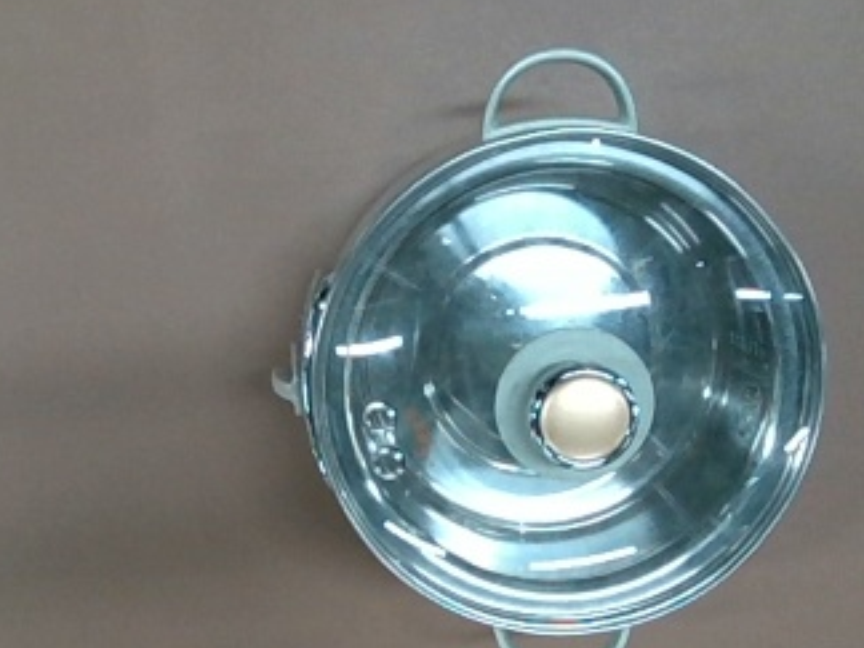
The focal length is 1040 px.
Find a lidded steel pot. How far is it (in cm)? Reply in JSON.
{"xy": [561, 404], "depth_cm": 43.5}
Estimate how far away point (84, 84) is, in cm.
58.5
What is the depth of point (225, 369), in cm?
61.6
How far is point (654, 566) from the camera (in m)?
0.521
